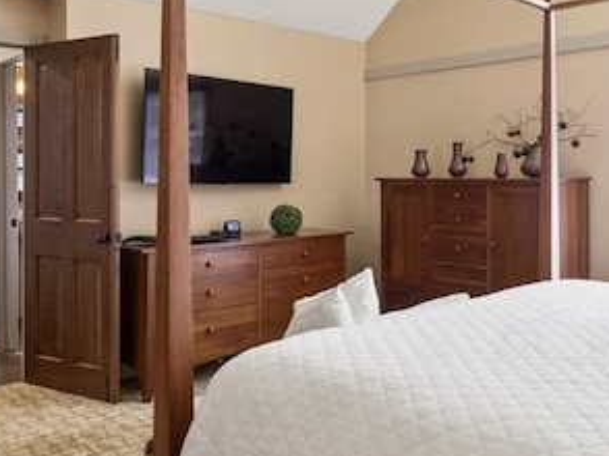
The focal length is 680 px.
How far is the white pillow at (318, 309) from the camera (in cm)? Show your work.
Opposite edges: (282, 335), (352, 316)
Actual size: about 23.2 cm
Apparent size = sqrt((352 - 282)^2 + (335 - 316)^2) = 73 px
Distance = focal length * actual size / apparent size = 680 * 23.2 / 73 = 216.1 cm
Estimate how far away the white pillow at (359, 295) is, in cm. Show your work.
Opposite edges: (354, 274), (373, 319)
Actual size: about 17.2 cm
Apparent size = sqrt((373 - 354)^2 + (319 - 274)^2) = 49 px
Distance = focal length * actual size / apparent size = 680 * 17.2 / 49 = 238.7 cm
